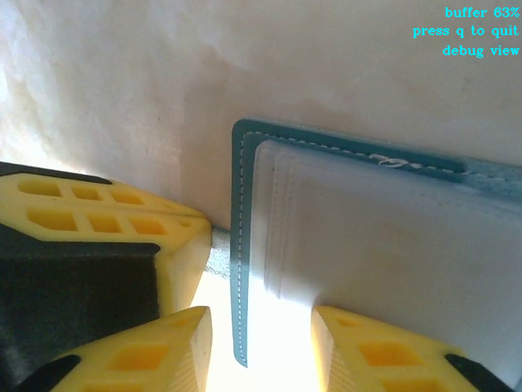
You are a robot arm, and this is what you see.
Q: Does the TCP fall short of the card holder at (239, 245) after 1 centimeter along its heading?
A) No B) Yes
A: B
